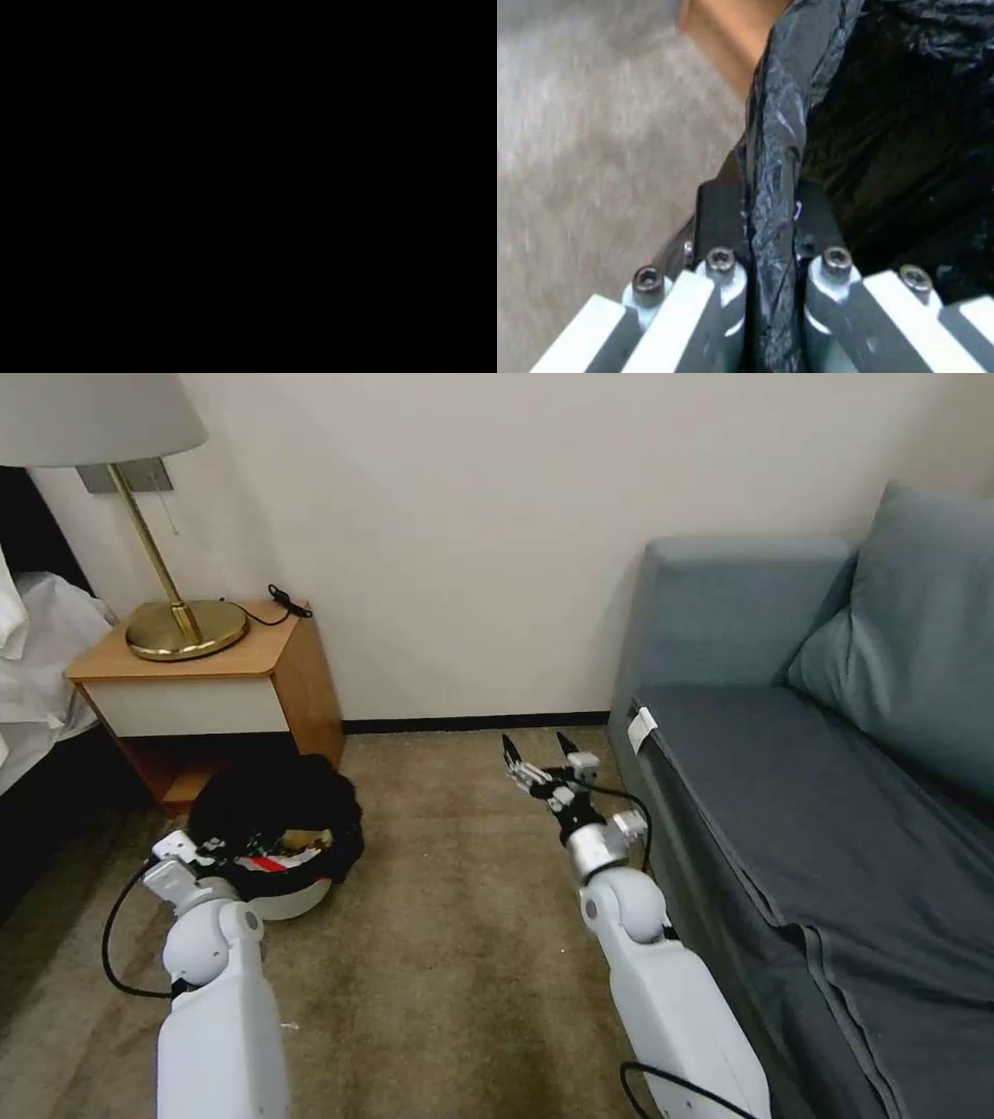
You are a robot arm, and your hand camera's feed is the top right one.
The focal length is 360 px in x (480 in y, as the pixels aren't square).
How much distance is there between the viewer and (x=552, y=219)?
0.353 meters

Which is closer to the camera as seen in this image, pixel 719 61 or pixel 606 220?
pixel 606 220

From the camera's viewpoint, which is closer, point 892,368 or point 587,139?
point 892,368

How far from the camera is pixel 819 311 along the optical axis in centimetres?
9.4

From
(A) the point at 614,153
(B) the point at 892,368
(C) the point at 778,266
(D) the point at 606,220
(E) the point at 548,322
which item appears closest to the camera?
(B) the point at 892,368

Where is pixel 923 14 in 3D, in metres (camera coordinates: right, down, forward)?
(0.075, -0.055, 0.156)

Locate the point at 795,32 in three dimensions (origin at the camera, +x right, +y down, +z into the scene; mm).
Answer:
(16, -38, 119)

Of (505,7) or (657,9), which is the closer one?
(505,7)

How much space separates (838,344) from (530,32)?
49.7 cm

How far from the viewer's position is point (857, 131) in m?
0.191

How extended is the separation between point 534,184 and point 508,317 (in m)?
0.108

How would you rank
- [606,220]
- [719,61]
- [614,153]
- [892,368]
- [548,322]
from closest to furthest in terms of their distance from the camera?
[892,368] → [548,322] → [606,220] → [614,153] → [719,61]

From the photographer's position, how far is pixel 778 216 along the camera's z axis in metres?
0.101

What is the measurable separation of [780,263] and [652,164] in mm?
360

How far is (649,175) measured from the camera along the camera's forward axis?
1.395 feet

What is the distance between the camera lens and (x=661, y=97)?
1.607 ft

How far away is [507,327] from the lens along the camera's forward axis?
0.976 feet

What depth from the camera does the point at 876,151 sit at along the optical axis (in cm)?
20.1

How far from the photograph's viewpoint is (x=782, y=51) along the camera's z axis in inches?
4.55

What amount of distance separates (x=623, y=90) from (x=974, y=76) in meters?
0.398

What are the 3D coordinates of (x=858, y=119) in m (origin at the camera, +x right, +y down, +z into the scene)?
(0.058, -0.026, 0.188)

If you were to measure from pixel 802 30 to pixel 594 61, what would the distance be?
421 mm

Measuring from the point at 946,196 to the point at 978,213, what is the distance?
1.7 centimetres
